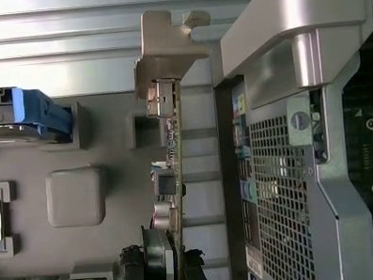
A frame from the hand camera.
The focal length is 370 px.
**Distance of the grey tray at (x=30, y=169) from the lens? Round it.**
I'd estimate 31 cm.

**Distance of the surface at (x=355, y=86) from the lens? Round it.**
I'd estimate 34 cm.

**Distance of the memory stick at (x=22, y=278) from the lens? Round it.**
I'd estimate 30 cm.

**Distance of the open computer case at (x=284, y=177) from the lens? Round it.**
I'd estimate 23 cm.

